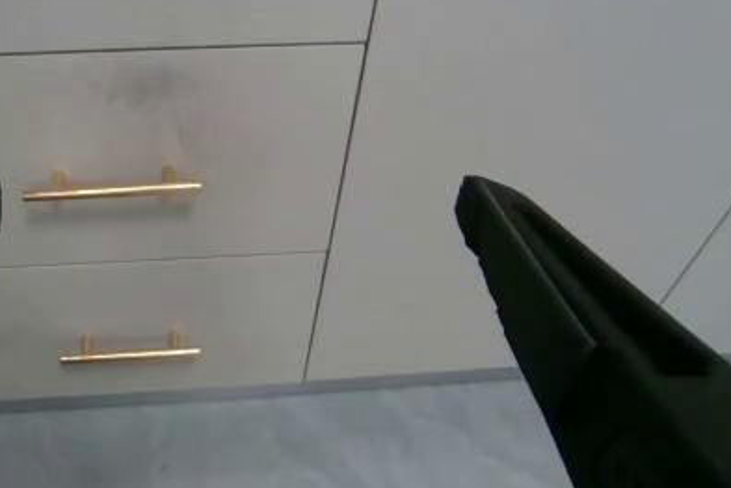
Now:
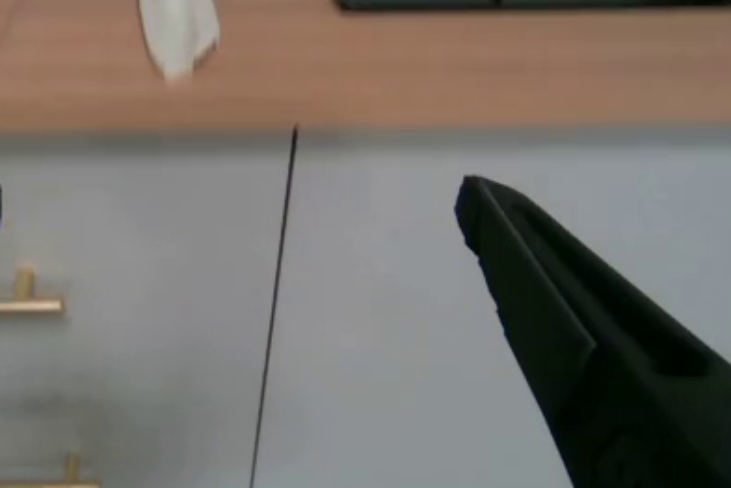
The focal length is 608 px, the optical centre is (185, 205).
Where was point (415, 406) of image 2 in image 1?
[487, 162]
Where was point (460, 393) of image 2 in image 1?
[530, 144]
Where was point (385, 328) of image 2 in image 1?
[473, 43]
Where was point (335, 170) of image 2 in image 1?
out of view
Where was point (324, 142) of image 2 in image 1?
out of view
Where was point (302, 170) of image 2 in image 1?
out of view
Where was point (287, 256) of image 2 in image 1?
out of view
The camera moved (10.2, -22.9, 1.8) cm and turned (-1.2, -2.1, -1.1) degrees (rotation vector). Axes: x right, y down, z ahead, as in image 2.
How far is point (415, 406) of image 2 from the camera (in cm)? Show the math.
In image 1: (487, 162)
Lens distortion: small
Without the rotation = (487, 162) rotated by (1.2, 2.1, 1.1) degrees = (517, 154)
Disparity in y = 154 - 406 = -252 px
Pixels from centre = 154 - 205 = -51 px
Depth = (focal length * move down - pixels from centre * move ahead) / disparity = (608 * (-22.9) - (-51) * 1.8) / (-252) = (-13923.2 - (-91.8)) / (-252) = -13831.4 / (-252) = 54.9 cm
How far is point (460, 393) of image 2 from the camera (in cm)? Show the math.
In image 1: (530, 144)
Lens distortion: small
Without the rotation = (530, 144) rotated by (1.2, 2.1, 1.1) degrees = (562, 137)
Disparity in y = 137 - 393 = -256 px
Pixels from centre = 137 - 205 = -68 px
Depth = (focal length * move down - pixels from centre * move ahead) / disparity = (608 * (-22.9) - (-68) * 1.8) / (-256) = (-13923.2 - (-122.4)) / (-256) = -13800.8 / (-256) = 53.9 cm
